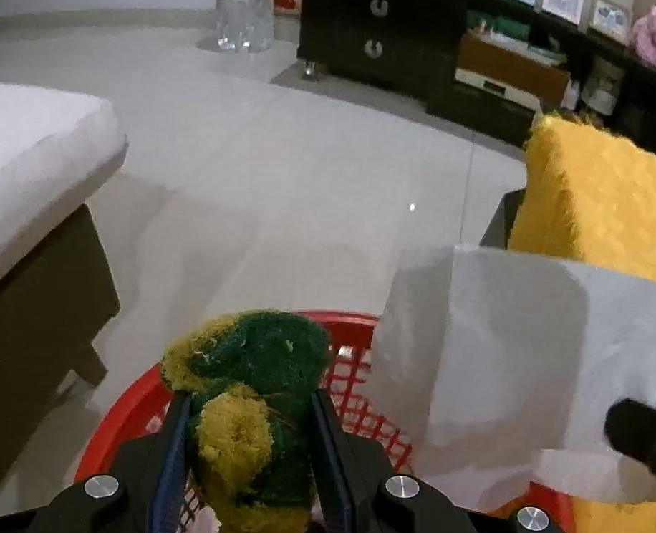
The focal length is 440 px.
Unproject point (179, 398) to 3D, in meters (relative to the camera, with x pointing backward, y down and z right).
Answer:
(-0.108, 0.035, -0.038)

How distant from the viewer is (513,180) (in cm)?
115.0

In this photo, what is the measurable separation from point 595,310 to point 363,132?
1.14 m

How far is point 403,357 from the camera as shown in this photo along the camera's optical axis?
5.51 inches

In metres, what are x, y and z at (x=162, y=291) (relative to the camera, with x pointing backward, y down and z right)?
(-0.723, 0.042, -0.283)

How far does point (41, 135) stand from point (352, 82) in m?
1.31

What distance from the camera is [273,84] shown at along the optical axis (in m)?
1.37

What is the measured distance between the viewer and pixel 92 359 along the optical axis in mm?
541

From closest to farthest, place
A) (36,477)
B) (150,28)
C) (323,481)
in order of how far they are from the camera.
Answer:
(323,481), (36,477), (150,28)

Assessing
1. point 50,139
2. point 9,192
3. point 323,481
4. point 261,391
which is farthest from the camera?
point 50,139

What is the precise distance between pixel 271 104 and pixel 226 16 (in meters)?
0.60

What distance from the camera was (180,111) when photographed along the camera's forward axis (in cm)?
119.5

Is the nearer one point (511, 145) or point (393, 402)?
point (393, 402)

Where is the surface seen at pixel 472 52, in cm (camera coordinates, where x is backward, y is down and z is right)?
(-121.6, -65.9, 47.2)

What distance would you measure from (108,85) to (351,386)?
1498 mm

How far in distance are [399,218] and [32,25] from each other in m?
2.59

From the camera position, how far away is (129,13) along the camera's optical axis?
1.84 metres

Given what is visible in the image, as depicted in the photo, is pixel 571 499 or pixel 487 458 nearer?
pixel 487 458

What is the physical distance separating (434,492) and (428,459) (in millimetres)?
60

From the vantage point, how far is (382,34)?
1225 mm

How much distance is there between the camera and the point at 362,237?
889 millimetres

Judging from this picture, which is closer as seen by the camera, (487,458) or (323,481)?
(323,481)

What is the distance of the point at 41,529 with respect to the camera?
5.8 cm
